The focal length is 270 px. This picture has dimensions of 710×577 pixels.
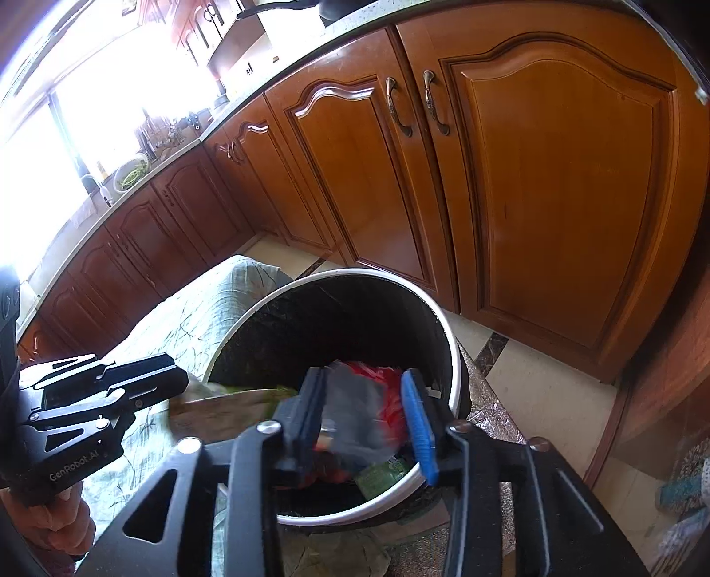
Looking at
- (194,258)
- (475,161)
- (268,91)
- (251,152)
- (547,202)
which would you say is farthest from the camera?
(194,258)

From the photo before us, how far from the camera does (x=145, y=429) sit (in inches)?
8.85

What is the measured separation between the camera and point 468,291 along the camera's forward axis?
2.023 feet

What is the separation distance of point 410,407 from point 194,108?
83.04 inches

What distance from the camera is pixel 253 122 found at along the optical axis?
0.687 meters

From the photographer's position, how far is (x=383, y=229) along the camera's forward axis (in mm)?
685

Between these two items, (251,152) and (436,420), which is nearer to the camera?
(436,420)

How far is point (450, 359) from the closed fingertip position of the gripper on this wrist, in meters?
0.060

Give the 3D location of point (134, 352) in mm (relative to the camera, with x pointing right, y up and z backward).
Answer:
(-402, -85, -357)

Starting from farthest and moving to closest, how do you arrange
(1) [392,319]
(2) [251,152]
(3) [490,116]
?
(2) [251,152]
(3) [490,116]
(1) [392,319]

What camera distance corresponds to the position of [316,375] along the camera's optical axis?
10.9cm

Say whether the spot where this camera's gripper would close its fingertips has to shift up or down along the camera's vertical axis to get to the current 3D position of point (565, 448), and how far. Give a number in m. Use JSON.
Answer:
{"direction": "down", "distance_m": 0.280}

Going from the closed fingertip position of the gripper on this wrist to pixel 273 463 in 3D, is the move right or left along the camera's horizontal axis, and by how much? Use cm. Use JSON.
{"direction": "left", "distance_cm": 2.7}

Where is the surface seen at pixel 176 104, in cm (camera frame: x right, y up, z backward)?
(-131.9, 144.1, -121.4)

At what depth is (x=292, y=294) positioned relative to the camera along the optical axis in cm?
24.8

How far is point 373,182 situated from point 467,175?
9.41 inches

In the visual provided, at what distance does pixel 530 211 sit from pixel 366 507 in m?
0.443

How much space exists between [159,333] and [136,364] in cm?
29.0

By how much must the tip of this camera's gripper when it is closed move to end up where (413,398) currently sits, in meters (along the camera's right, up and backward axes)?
(0.019, 0.000, 0.030)

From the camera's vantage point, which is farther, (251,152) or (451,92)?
(251,152)

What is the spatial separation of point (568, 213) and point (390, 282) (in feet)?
1.057

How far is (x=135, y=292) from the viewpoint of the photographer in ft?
3.851

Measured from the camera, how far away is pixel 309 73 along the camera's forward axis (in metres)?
0.410

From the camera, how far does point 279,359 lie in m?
0.262

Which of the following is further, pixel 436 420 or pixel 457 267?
pixel 457 267

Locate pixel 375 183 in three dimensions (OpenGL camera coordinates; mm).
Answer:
(32, 272, -571)

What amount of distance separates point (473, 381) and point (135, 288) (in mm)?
1668
